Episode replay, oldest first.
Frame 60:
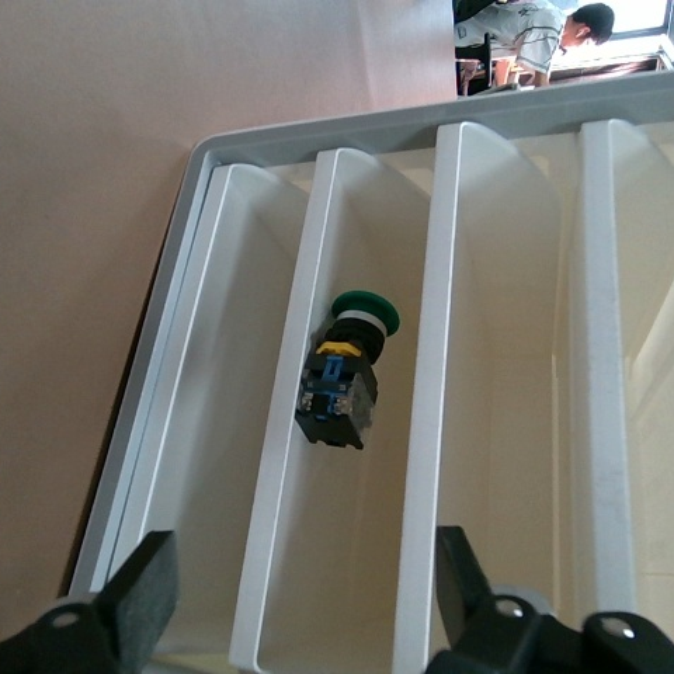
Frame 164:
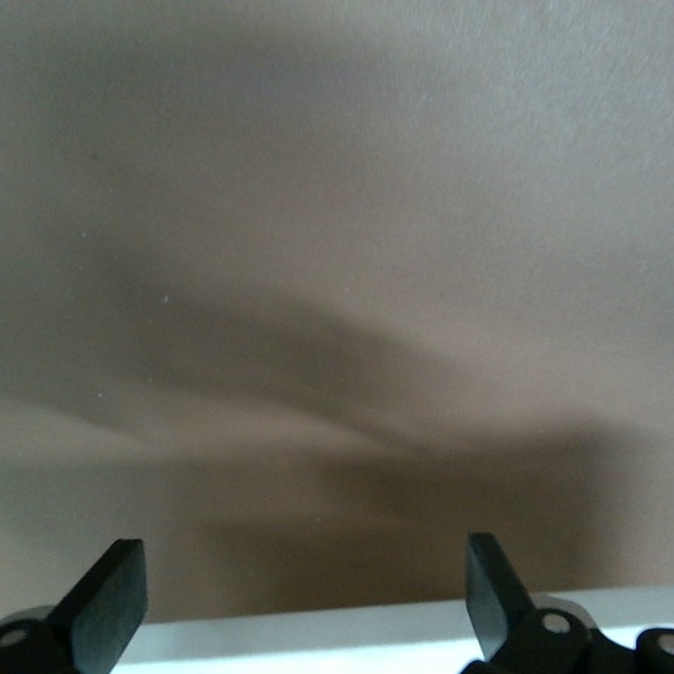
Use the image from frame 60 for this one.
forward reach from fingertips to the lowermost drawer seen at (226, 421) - 13.8 cm
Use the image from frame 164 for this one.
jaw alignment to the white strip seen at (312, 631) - 0.1 cm right; 2.2 cm down
